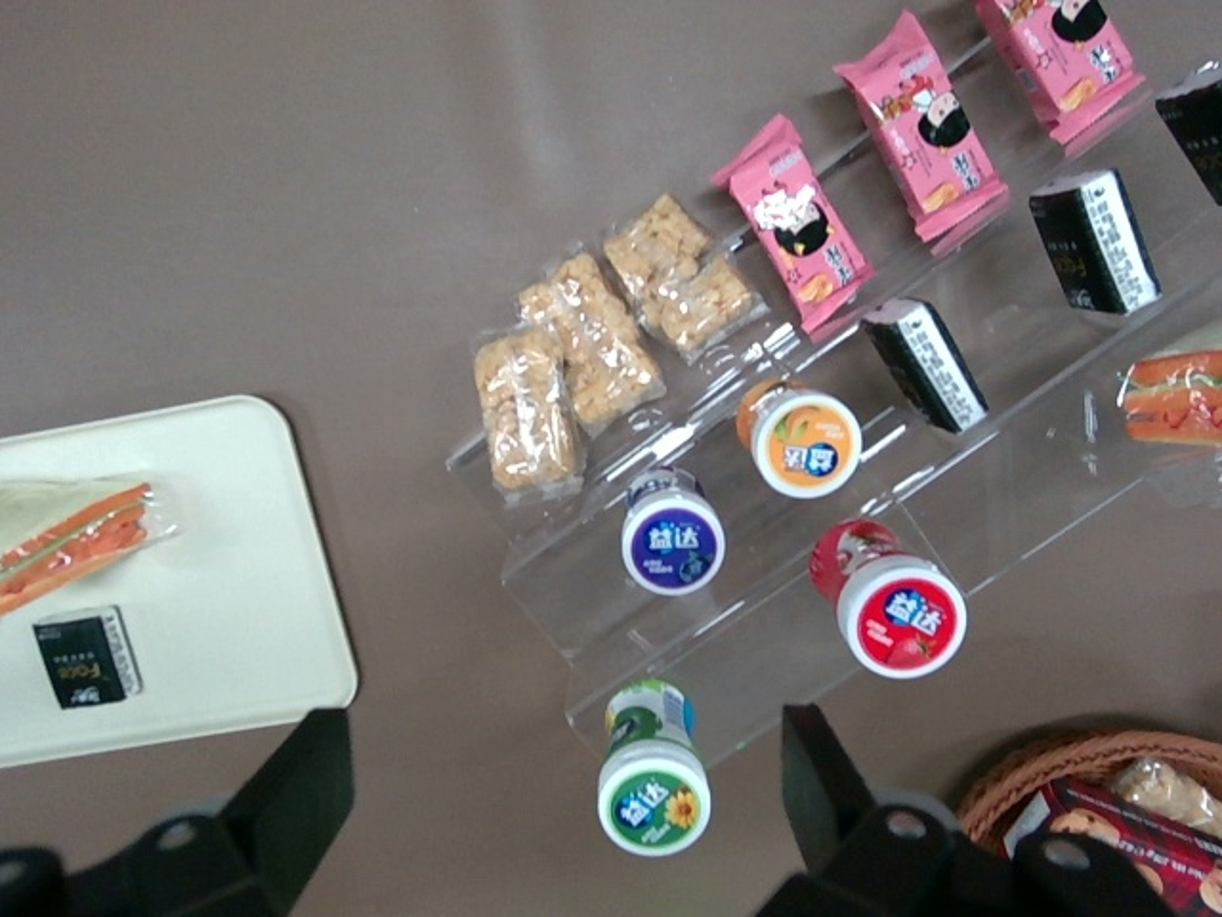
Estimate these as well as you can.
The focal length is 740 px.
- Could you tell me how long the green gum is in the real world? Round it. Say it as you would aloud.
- nine centimetres
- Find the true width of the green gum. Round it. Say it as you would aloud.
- five centimetres
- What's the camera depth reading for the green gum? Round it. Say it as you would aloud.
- thirty-five centimetres
